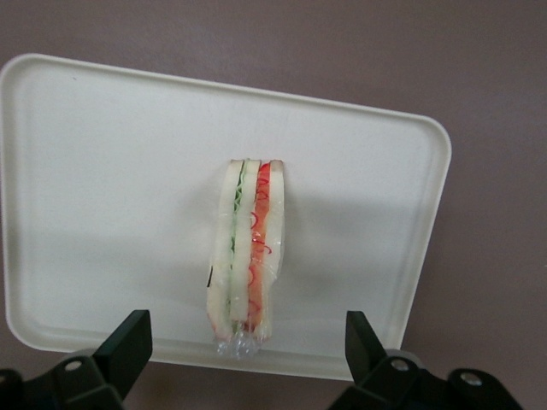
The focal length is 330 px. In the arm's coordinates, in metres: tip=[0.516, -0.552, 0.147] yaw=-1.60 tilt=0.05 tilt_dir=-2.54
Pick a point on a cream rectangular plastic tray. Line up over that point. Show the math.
Cream rectangular plastic tray: at (102, 171)
Going straight down, the gripper lands at: (254, 267)
Offset right in the image ≈ -0.132 m
Offset up in the image ≈ 0.059 m
Image right, in the arm's axes = (cos(yaw), sin(yaw)) = (cos(-1.60), sin(-1.60)) = (-0.029, -1.000)
Image up, in the arm's axes = (-sin(yaw), cos(yaw)) = (1.000, -0.029)
Move = offset right · image right + offset up · image up = -0.132 · (-0.029, -1.000) + 0.059 · (1.000, -0.029) = (0.063, 0.130) m
Target = tip + move = (0.516, -0.552) + (0.063, 0.130) = (0.579, -0.422) m
Distance to move = √(0.063² + 0.130²) = 0.144 m
Already lined up (within 0.02 m)? 0.144 ≥ 0.02, so no
